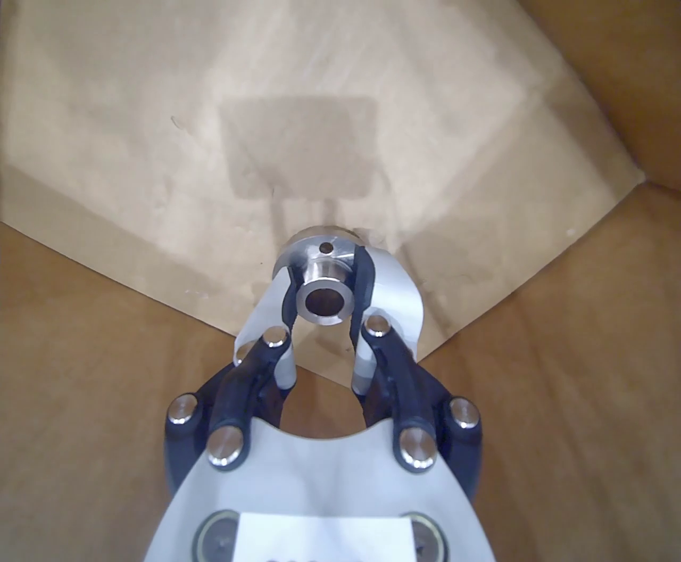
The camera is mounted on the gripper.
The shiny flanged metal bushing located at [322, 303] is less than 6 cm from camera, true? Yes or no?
no

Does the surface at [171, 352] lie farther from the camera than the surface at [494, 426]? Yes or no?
yes

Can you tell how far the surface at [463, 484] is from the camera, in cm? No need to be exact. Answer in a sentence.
The camera depth at the surface at [463, 484] is 6 cm.

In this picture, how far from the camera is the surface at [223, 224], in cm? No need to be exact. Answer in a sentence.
The surface at [223, 224] is at a depth of 13 cm.

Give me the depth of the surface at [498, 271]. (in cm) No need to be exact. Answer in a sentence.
Seen from the camera, the surface at [498, 271] lies at a depth of 14 cm.

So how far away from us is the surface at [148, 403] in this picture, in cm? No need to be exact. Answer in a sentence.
From the lens, the surface at [148, 403] is about 12 cm away.

